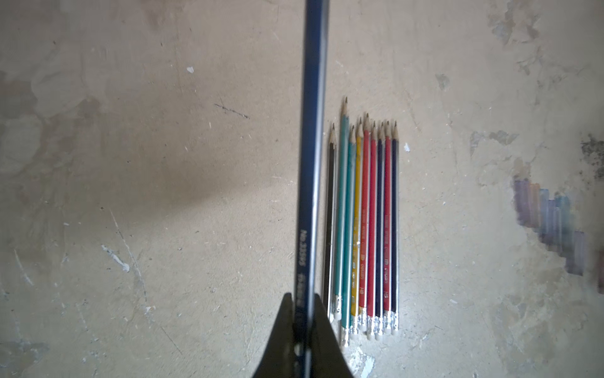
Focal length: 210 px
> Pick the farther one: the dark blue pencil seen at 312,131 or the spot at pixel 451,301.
The spot at pixel 451,301.
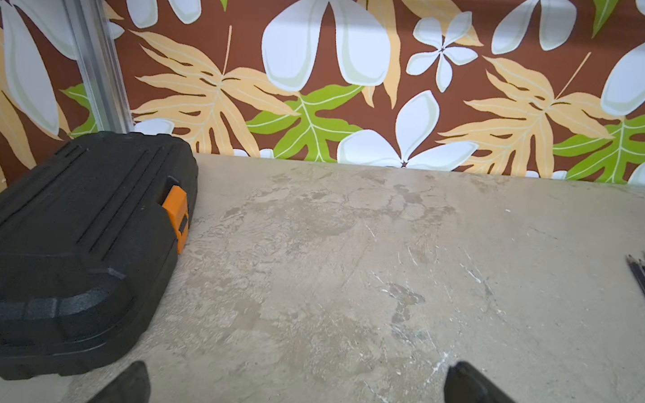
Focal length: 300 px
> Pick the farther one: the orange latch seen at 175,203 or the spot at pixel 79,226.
The orange latch seen at 175,203.
